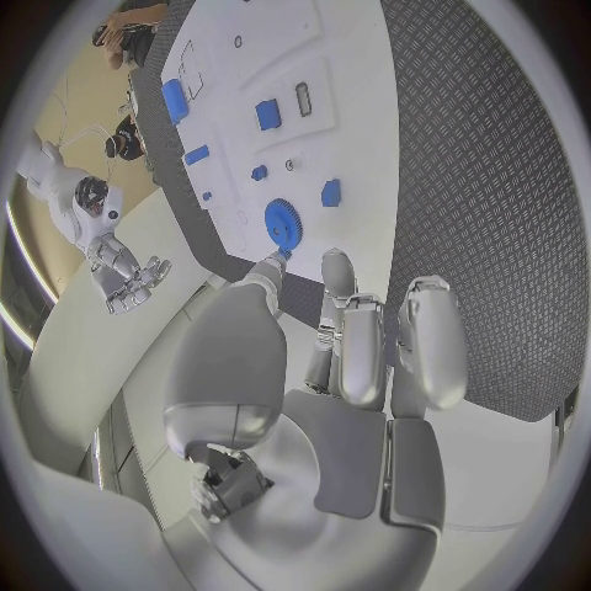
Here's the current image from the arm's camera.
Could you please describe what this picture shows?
A silvery robotic hand reaches toward a white surface holding several blue parts, with another robot arm and people visible at the left.

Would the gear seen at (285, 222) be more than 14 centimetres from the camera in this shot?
Yes

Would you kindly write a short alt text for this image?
Wrist-camera view of a metallic robot hand near blue parts on a white work surface.

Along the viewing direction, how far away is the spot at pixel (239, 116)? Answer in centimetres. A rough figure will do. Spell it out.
Fifteen centimetres

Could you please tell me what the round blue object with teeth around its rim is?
A gear

